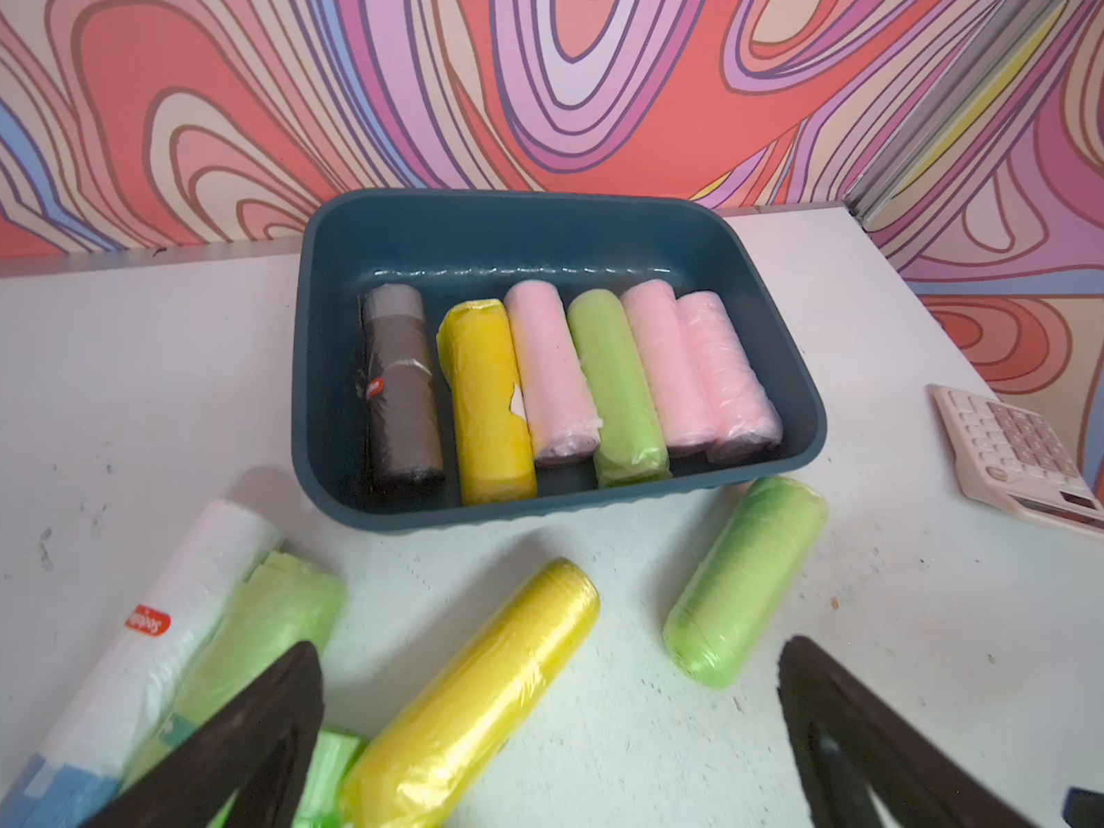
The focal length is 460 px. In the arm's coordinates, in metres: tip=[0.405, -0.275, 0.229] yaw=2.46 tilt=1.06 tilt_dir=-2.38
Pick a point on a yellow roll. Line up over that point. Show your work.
Yellow roll: at (475, 687)
Where the gripper would land: (472, 704)
Error right in the picture ~ 0.001 m
Error up in the picture ~ 0.007 m
Picture right, in the arm's axes = (cos(yaw), sin(yaw)) = (cos(2.46), sin(2.46)) = (-0.777, 0.630)
Picture up, in the arm's axes = (-sin(yaw), cos(yaw)) = (-0.630, -0.777)
Move = error right * picture right + error up * picture up = 0.001 * (-0.777, 0.630) + 0.007 * (-0.630, -0.777) = (-0.005, -0.005) m
Goal = tip + move = (0.405, -0.275) + (-0.005, -0.005) = (0.400, -0.280) m
Distance to move = sqrt((-0.005)**2 + (-0.005)**2) = 0.007 m
Lined up already (within 0.02 m)? 0.007 < 0.02, so yes
